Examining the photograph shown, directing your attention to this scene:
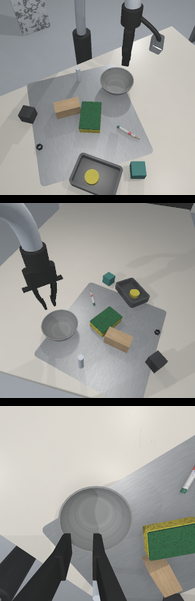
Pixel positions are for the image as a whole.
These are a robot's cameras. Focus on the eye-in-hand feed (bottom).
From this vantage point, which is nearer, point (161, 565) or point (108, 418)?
point (108, 418)

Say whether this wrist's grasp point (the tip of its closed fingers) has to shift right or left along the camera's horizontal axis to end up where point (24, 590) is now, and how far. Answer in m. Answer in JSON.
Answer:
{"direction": "left", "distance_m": 0.026}

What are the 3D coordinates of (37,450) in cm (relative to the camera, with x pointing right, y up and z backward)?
(-10.8, 9.5, -22.1)

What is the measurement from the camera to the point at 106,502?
0.829ft

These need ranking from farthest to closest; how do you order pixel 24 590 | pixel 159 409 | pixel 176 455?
pixel 176 455
pixel 159 409
pixel 24 590

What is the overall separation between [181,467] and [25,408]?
11.50 inches

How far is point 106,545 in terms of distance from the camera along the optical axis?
9.79 inches

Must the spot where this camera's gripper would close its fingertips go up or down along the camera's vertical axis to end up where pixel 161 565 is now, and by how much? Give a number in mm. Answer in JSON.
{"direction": "down", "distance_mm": 93}

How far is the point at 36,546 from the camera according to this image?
0.29 meters

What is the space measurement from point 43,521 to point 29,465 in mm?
117

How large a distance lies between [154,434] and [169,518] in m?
0.17

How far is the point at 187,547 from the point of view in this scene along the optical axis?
0.26 metres

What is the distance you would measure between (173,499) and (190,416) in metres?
0.15

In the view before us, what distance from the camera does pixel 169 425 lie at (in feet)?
0.70

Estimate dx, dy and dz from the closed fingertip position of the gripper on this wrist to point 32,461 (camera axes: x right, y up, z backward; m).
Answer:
(-0.105, 0.118, -0.100)

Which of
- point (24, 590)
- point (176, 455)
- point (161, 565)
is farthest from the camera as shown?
point (161, 565)

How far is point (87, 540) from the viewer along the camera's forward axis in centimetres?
25.8

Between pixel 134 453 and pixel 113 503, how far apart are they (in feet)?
0.33

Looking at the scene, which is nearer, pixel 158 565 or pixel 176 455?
pixel 176 455

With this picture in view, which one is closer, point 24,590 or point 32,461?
point 24,590

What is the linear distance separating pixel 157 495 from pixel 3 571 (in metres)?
0.45

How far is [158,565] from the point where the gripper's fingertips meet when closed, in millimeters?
226

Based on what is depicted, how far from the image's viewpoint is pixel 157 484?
0.25 meters

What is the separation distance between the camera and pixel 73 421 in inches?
8.16

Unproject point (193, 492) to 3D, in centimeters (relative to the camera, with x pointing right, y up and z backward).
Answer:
(20.0, 2.2, -25.6)

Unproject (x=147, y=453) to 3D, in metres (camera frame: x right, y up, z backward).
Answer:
(0.092, 0.092, -0.228)

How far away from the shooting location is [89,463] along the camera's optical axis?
231 mm
